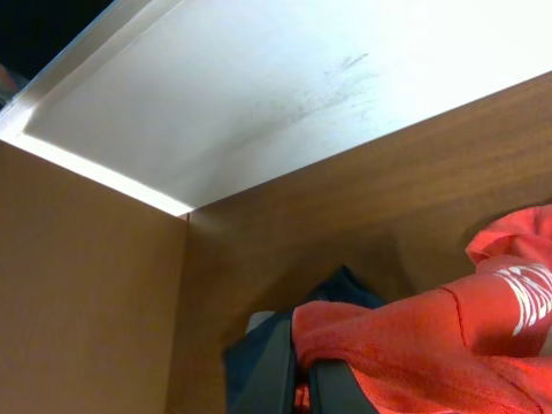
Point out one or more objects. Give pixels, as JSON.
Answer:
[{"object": "white printed logo", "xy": [530, 292]}]

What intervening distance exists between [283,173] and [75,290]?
1.358 feet

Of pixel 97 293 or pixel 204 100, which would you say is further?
pixel 97 293

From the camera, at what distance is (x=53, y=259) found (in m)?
0.634

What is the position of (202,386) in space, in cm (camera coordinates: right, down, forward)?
(-12.7, 31.7, 66.6)

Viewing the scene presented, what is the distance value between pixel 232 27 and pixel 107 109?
0.836ft

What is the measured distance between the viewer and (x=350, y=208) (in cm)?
61.1

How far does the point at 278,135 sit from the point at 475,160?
1.013 feet

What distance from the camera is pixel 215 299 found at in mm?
730

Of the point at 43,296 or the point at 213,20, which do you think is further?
the point at 43,296

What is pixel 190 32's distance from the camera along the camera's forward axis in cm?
46.1

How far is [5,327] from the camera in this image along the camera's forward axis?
0.558m

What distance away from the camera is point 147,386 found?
27.29 inches

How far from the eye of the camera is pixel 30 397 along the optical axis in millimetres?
556

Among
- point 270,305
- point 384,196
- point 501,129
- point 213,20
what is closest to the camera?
point 213,20

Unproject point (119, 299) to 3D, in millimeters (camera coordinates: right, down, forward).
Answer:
(-283, 168, 701)

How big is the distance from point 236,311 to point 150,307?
0.595ft

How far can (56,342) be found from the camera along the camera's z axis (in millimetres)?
602
